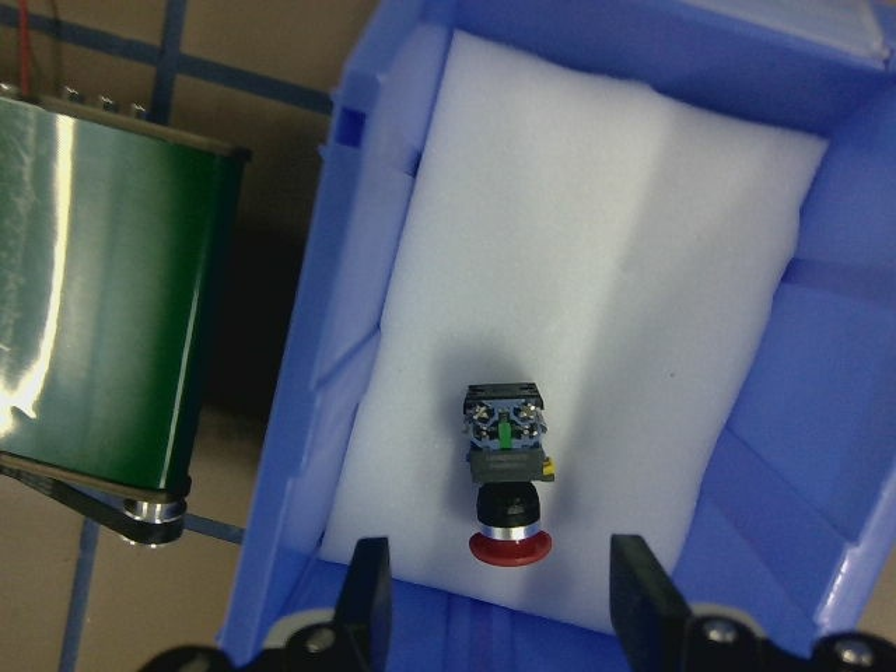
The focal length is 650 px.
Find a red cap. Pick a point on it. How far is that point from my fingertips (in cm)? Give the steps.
Where the fingertips would meet: pixel (499, 572), depth ≈ 16.0 cm
Red cap: pixel (501, 553), depth ≈ 29.0 cm
Forward = object depth − fingertip depth = 29.0 − 16.0 = 13.0 cm
Right of the fingertips ≈ 1.1 cm
Down from the fingertips ≈ 3.8 cm
Total distance = √(forward² + right² + down²) = √(13.0² + 1.1² + 3.8²) = 13.6 cm
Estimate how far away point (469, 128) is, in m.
0.291
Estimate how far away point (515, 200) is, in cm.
29.7
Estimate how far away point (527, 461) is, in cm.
28.7
